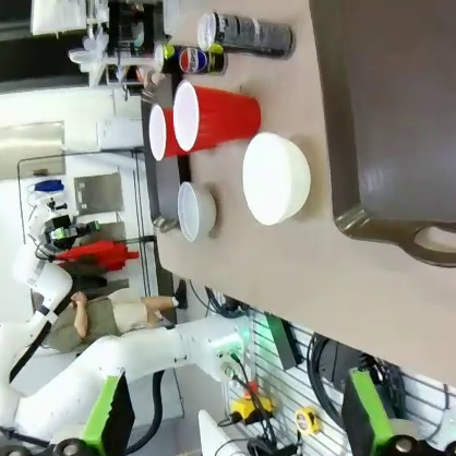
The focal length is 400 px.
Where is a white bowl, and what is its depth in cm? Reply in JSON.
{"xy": [275, 166], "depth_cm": 45.5}
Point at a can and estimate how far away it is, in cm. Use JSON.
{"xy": [237, 33], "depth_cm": 40.8}
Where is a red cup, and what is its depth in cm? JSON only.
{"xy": [212, 117], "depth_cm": 51.1}
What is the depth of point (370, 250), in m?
0.40
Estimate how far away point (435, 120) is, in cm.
29.2
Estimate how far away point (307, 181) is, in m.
0.46
